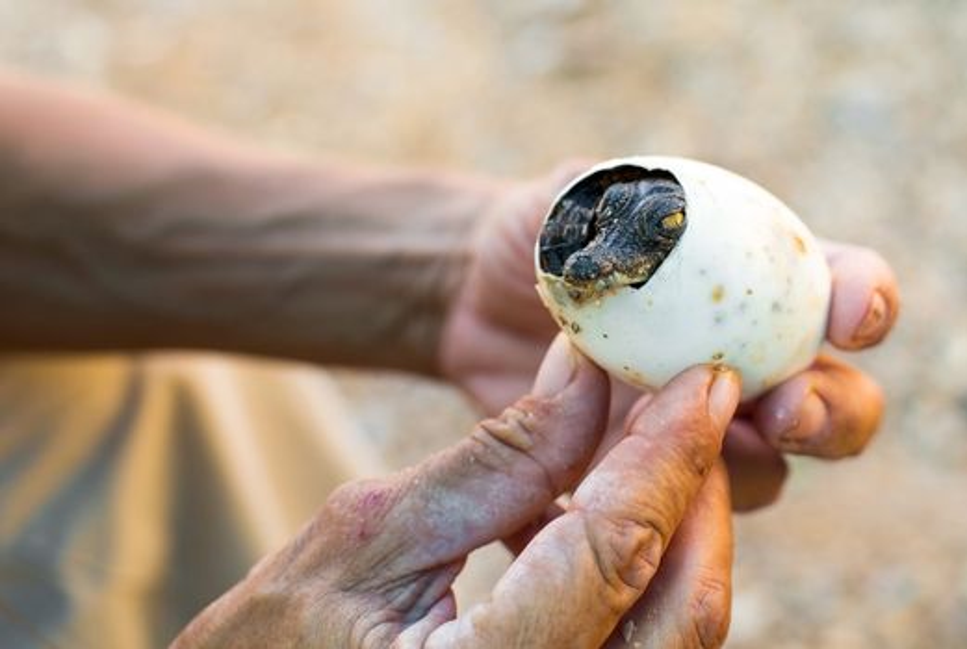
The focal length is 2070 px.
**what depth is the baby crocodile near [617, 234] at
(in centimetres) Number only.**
48.5

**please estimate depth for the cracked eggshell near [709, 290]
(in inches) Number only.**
19.3

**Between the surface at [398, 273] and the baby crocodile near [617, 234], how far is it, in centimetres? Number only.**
22.2

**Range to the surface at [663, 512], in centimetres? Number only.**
46.9

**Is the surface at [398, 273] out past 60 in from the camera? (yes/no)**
no

